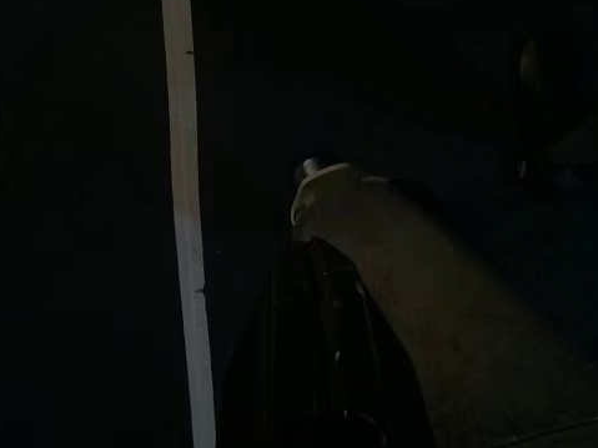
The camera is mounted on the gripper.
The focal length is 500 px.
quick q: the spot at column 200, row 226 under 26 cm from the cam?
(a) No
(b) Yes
a

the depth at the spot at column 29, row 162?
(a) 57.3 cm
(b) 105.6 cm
a

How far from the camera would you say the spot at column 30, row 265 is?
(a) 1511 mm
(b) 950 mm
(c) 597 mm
c

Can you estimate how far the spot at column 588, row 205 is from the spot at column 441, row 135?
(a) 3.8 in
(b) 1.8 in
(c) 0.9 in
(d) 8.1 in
d

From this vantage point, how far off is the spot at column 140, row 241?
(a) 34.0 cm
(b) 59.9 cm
b

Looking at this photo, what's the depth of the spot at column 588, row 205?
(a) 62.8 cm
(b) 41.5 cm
a

